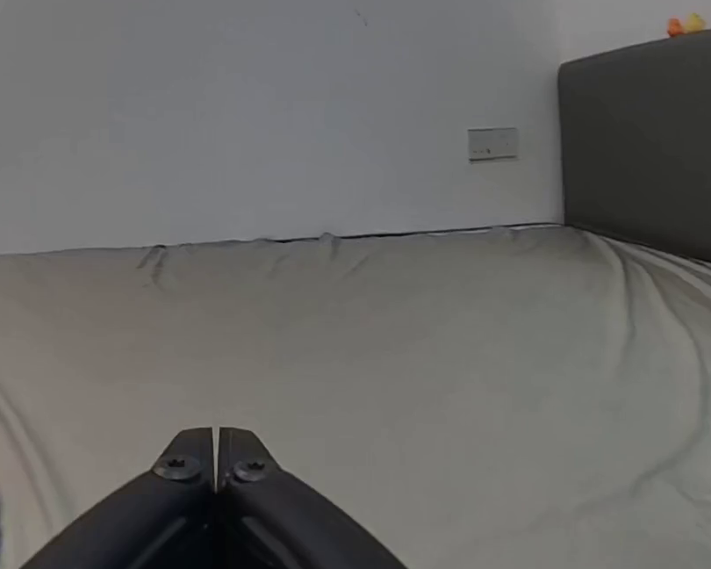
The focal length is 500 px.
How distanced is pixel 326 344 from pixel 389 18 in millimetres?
1066

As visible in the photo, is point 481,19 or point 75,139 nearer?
point 75,139

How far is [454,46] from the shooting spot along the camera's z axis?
1.42 metres

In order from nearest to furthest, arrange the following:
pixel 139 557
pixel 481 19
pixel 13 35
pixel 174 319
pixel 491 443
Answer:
pixel 139 557 → pixel 491 443 → pixel 174 319 → pixel 13 35 → pixel 481 19

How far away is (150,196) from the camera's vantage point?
4.425 ft

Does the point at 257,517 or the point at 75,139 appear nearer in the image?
the point at 257,517

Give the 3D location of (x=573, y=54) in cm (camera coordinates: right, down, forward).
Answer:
(74.1, -68.9, 142.8)

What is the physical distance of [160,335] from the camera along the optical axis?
76.9cm

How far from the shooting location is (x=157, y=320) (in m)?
0.84

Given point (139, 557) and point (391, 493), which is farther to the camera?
point (391, 493)

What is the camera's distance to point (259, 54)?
1.30m

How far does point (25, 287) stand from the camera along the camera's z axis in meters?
0.99

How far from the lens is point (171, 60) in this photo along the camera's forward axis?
1254 mm

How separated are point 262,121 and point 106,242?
1.959 ft

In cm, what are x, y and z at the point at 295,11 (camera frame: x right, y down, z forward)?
(-14.1, -78.1, 129.2)

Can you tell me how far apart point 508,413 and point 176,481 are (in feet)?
1.73

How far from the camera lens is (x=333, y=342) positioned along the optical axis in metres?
0.76

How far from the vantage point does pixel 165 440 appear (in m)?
0.49

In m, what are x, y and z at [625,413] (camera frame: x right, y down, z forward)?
(0.317, 0.151, 0.530)

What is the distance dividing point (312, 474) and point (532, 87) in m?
1.45

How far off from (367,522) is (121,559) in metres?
0.37

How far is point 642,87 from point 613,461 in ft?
3.38

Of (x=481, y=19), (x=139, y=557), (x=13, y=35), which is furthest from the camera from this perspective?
(x=481, y=19)
